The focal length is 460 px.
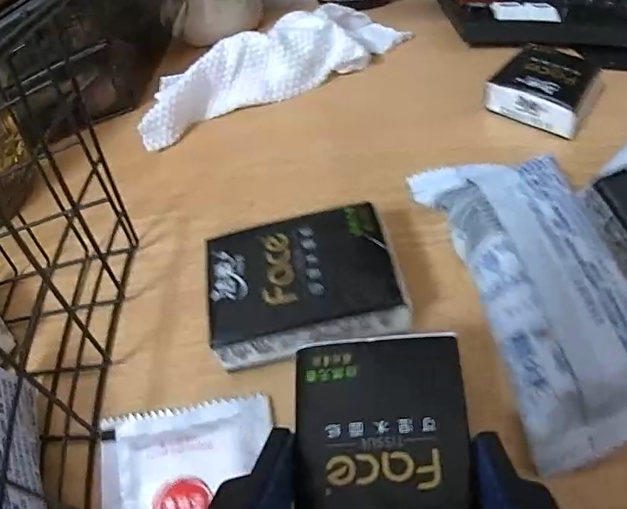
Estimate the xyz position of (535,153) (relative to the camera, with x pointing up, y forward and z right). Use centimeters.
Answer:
(5.1, 19.3, 10.2)

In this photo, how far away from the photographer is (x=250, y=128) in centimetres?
24.3

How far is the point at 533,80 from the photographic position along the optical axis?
0.198 m

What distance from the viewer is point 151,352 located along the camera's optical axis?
0.531 feet

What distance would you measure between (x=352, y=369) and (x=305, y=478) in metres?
0.032

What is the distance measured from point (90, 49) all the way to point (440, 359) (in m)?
0.289

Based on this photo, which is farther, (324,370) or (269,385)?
(269,385)

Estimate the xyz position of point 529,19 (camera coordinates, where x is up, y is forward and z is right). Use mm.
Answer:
(168, 256, 138)

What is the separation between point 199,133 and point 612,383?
23.6 cm

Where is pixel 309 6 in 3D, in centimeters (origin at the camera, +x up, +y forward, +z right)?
(22.3, 36.4, -1.1)

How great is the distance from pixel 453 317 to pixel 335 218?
0.053m

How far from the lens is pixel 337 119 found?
9.18 inches

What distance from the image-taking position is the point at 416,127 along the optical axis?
0.218 meters

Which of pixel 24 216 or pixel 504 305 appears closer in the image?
pixel 504 305

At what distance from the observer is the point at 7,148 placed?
0.241m

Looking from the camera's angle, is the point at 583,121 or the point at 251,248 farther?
the point at 583,121

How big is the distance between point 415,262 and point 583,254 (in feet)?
0.202

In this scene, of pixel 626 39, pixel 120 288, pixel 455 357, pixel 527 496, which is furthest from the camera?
pixel 626 39

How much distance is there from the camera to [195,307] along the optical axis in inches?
6.74

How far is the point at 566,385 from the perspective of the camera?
0.107m

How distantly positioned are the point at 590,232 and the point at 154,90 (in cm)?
29.9

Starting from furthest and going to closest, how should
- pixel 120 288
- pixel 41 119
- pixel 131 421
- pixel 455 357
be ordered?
pixel 41 119, pixel 120 288, pixel 131 421, pixel 455 357

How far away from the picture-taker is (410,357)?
117 millimetres
